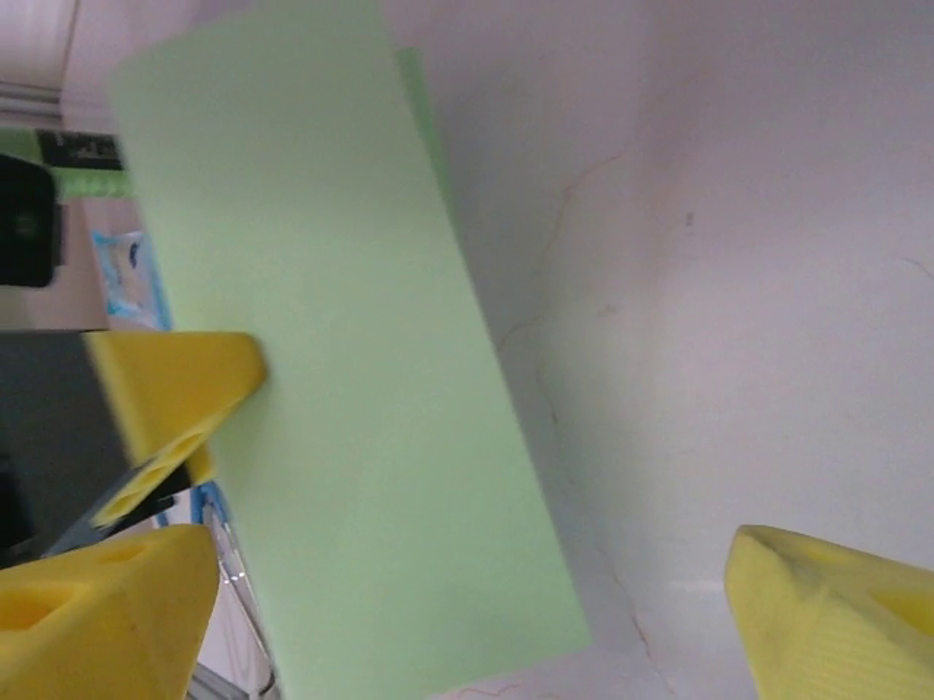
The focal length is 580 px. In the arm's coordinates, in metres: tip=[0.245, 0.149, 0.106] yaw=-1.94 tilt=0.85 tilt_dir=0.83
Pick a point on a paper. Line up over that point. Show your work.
Paper: at (410, 576)
Spot straight below the gripper: (723, 428)
Error right in the image: about -0.048 m
Error up in the image: about -0.037 m
Image right, in the arm's axes = (cos(yaw), sin(yaw)) = (cos(-1.94), sin(-1.94)) = (-0.361, -0.933)
Image up, in the arm's axes = (-sin(yaw), cos(yaw)) = (0.933, -0.361)
Move = error right * image right + error up * image up = -0.048 * (-0.361, -0.933) + (-0.037) * (0.933, -0.361) = (-0.017, 0.058) m
New position = tip + move = (0.245, 0.149) + (-0.017, 0.058) = (0.228, 0.207) m
Distance to move = sqrt((-0.017)^2 + 0.058^2) = 0.060 m
Lined up before moving (within 0.02 m)? 0.060 >= 0.02, so no
